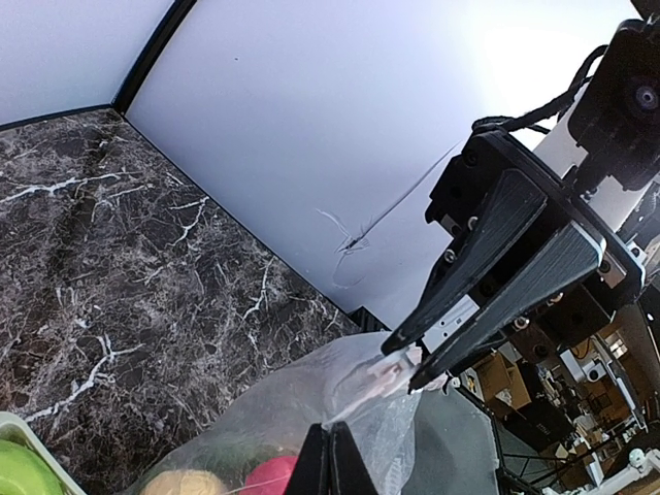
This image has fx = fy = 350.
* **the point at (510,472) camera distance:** 68.9cm
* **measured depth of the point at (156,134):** 69.2cm
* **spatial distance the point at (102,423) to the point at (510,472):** 91.0cm
